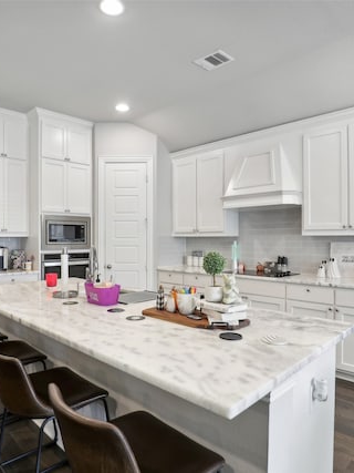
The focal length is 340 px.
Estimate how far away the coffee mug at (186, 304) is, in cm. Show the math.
Endpoints: (186, 293), (186, 315)
True size: about 11.2 cm
Size in the image = 315 - 293 = 22 px
Distance from the camera = focal length * true size / size in the image = 340 * 11.2 / 22 = 173.1 cm
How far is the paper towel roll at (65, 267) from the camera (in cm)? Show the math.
Endpoints: (64, 248), (64, 291)
True size: about 31.8 cm
Size in the image = 291 - 248 = 43 px
Distance from the camera = focal length * true size / size in the image = 340 * 31.8 / 43 = 251.4 cm
